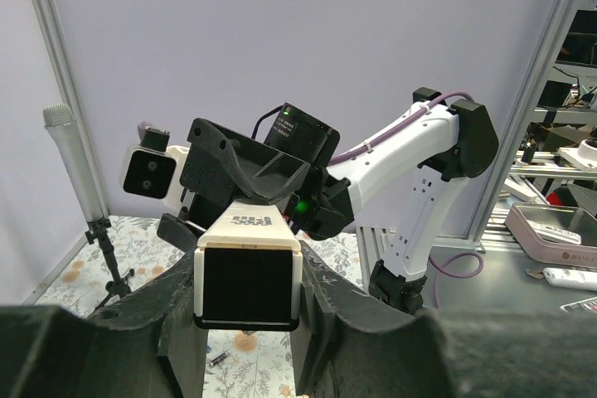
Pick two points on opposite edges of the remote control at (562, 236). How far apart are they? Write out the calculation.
True size ≈ 12.1 cm
Opposite edges: (533, 229), (580, 241)
Apparent size = sqrt((580 - 533)^2 + (241 - 229)^2) = 49 px
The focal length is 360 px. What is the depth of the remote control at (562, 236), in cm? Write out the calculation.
Depth = focal length * true size / apparent size = 360 * 12.1 / 49 = 88.9 cm
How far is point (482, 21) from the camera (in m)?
0.682
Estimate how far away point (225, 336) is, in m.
0.687
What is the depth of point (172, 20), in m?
0.758
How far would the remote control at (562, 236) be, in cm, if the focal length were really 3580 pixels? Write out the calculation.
Depth = focal length * true size / apparent size = 3580 * 12.1 / 49 = 884.0 cm
